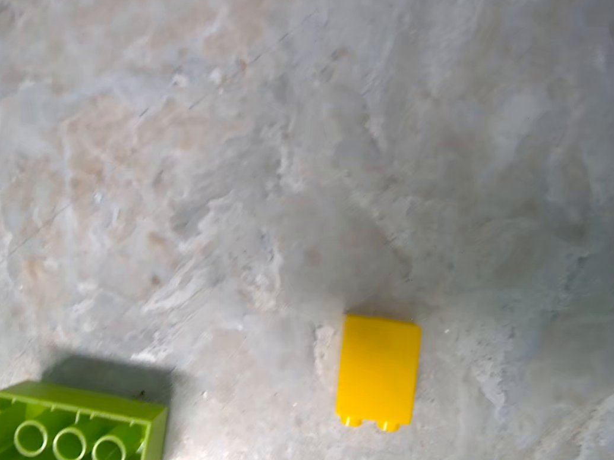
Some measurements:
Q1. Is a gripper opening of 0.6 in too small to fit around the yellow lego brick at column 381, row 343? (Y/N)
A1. Y

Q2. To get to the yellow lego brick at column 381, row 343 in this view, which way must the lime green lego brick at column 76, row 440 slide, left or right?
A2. right

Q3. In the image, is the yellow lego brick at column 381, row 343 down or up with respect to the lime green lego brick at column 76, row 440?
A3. up

